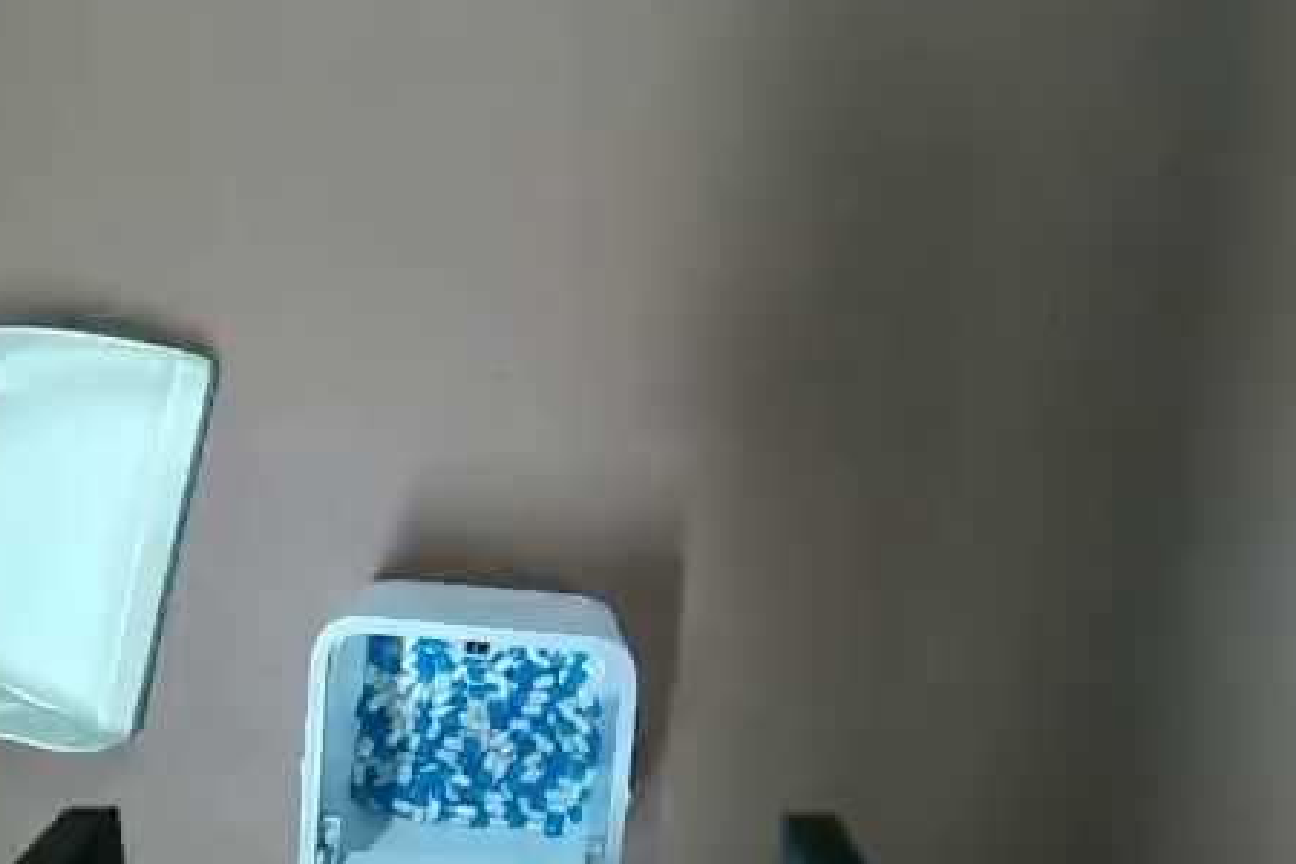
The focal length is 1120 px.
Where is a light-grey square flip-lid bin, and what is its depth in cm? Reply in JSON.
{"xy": [470, 709], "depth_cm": 62.3}
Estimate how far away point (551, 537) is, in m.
0.623
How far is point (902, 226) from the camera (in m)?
0.602
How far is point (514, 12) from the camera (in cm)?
59.7
